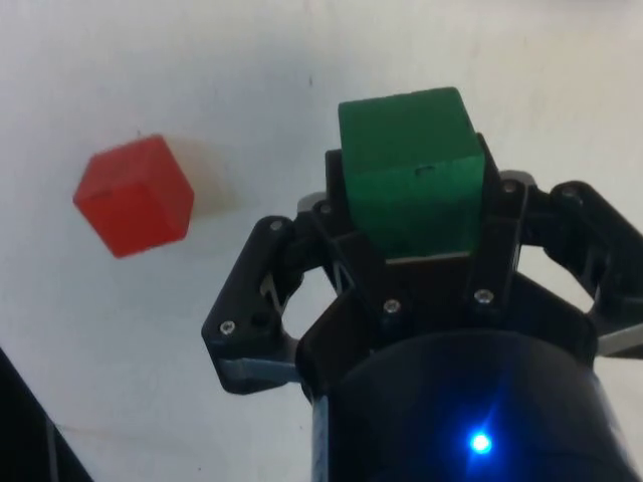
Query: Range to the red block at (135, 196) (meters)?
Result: Close to 0.356 meters.
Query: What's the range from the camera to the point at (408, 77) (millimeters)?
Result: Somewhere near 367 millimeters.
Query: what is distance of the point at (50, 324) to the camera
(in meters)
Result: Somewhere near 0.504 meters.
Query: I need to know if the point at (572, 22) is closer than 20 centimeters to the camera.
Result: no
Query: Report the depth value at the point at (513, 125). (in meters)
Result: That's 0.391 meters.
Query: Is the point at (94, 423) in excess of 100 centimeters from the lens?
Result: no
